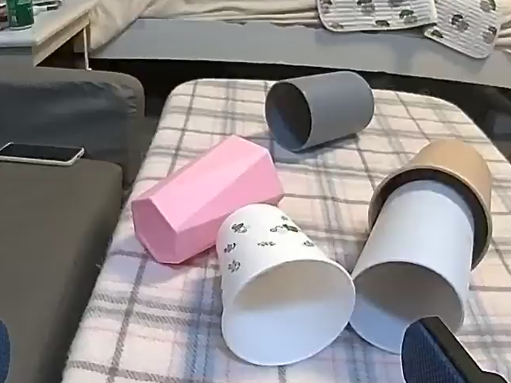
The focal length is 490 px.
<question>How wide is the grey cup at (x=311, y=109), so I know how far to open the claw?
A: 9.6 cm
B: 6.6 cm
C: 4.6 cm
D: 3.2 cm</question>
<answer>B: 6.6 cm</answer>
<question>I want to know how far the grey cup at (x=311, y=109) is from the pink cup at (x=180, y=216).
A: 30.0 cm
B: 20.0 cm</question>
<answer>B: 20.0 cm</answer>
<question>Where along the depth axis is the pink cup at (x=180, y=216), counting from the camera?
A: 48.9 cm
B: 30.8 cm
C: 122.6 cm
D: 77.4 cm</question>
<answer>B: 30.8 cm</answer>
